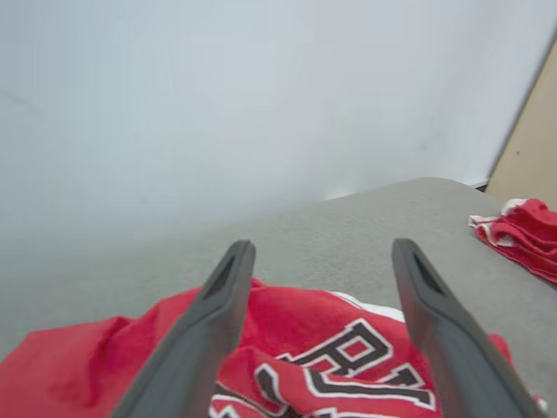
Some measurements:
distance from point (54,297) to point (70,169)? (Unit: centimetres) about 27.5 cm
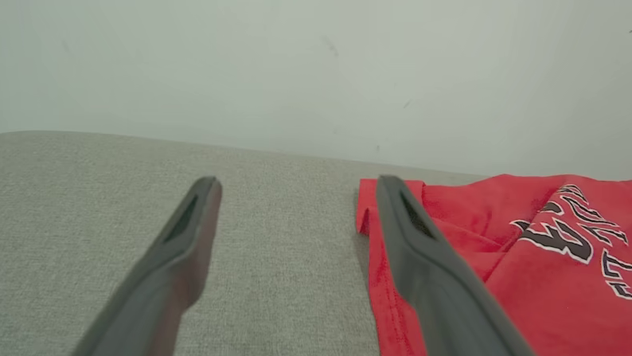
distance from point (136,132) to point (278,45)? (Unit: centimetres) about 28.7 cm
